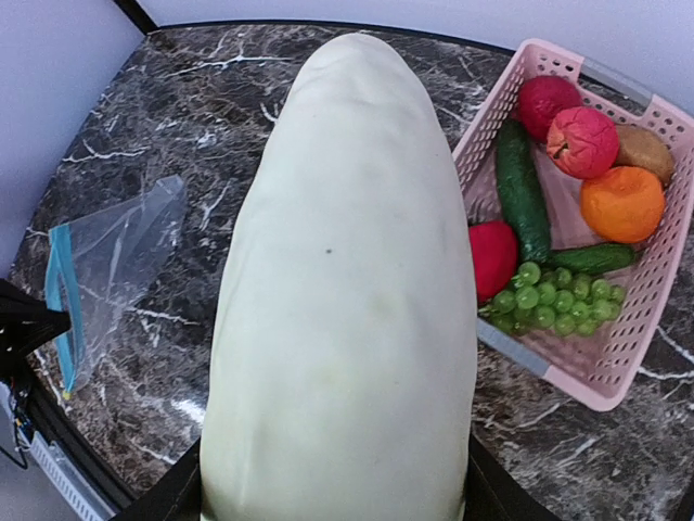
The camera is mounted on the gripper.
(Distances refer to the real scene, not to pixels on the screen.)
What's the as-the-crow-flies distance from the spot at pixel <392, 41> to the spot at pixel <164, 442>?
It's about 0.588 meters.
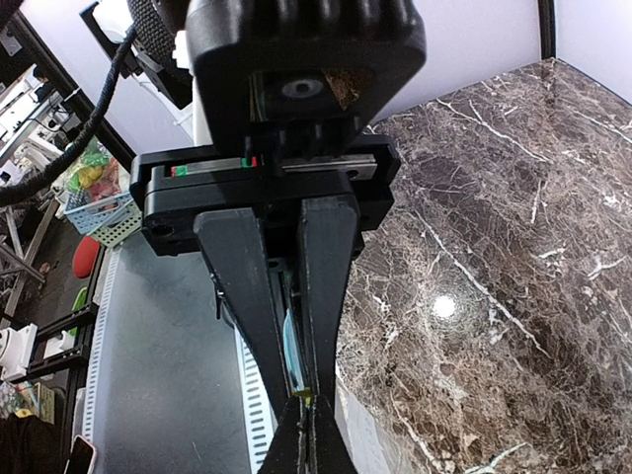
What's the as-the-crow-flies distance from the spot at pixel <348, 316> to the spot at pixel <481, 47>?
It's about 0.647 meters.
